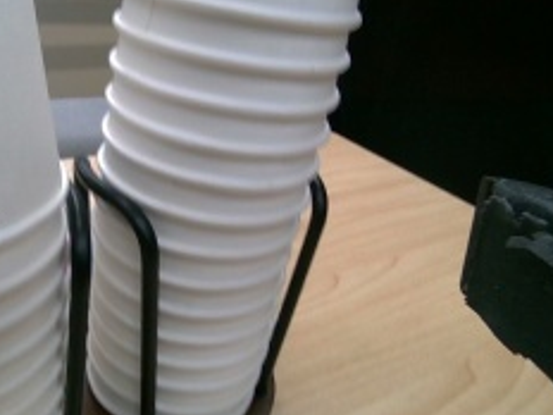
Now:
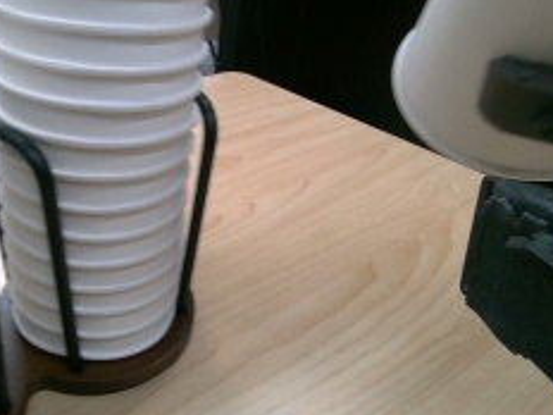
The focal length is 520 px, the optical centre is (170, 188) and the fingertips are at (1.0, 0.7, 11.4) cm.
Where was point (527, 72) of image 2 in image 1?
out of view
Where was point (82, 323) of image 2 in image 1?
[161, 393]
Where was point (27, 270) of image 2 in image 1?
[116, 337]
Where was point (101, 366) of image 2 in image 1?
out of view
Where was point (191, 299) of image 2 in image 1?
[272, 379]
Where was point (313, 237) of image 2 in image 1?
[403, 322]
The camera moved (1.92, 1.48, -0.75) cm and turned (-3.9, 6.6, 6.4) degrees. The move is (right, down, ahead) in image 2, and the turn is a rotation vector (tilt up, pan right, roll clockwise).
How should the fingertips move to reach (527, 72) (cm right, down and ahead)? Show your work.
In image 1: out of view, so can't triangulate
Depth by eye ≈ 14.7 cm
Right of the camera = (x − centre x) × depth ÷ focal length = (527 − 170) × 14.7 ÷ 520 = 10.1 cm
Down from the camera = (y − centre y) × depth ÷ focal length = (72 − 188) × 14.7 ÷ 520 = -3.3 cm
Offset = (right, down, depth) − fingertips = (10.1, -3.3, 14.7) − (1.0, 0.7, 11.4) = (9.1, -4.0, 3.3) cm
Is that point where the fingertips would close? no
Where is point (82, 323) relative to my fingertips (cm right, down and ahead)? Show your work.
In image 1: (161, 393)
Lens distortion: small
Without the rotation = (161, 393) rotated by (3.9, -6.6, -6.4) degrees = (122, 357)
Parallax in x = 122 − 82 = 40 px
Pixels from centre = 122 − 170 = -48 px
Depth = (focal length × move right − pixels from centre × move ahead) ÷ parallax = (520 × 1.92 − (-48) × (-0.75)) ÷ 40 = (998.4 − 36) ÷ 40 = 962.4 ÷ 40 = 24.1 cm
Right of the camera = (x − centre x) × depth ÷ focal length = (82 − 170) × 24.1 ÷ 520 = -4.1 cm
Down from the camera = (y − centre y) × depth ÷ focal length = (323 − 188) × 24.1 ÷ 520 = 6.3 cm
Offset = (right, down, depth) − fingertips = (-4.1, 6.3, 24.1) − (1.0, 0.7, 11.4) = (-5.1, 5.6, 12.7) cm
Is that point where the fingertips would close? no
